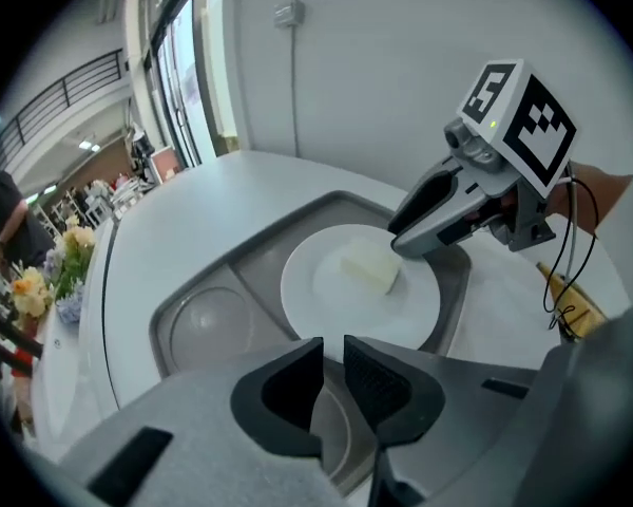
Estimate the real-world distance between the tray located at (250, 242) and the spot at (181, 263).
Approximately 13.2cm.
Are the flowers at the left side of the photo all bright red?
No, they include pale yellow and bluish ones.
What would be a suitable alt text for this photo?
Wrist-level view of a gripper facing a white plate on a gray tray, with a second hand-held gripper reaching in from the right.
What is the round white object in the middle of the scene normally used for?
It is a plate, normally used for serving or holding food.
